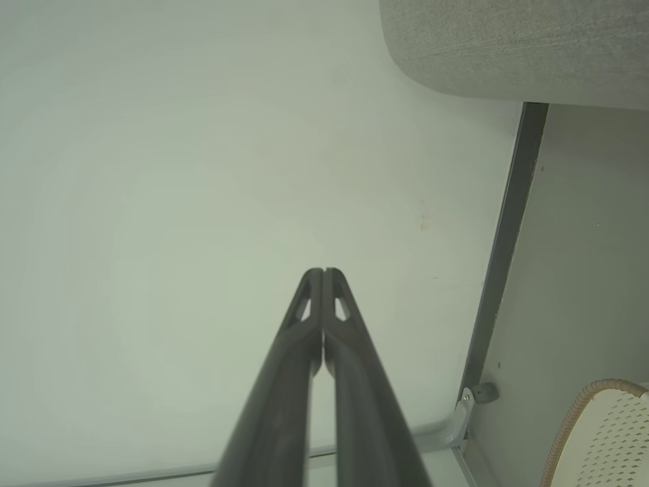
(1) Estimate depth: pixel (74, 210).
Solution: Roughly 53.1 cm from the viewpoint.
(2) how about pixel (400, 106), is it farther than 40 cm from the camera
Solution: Yes.
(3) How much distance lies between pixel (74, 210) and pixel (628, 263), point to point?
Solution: roughly 84.6 cm
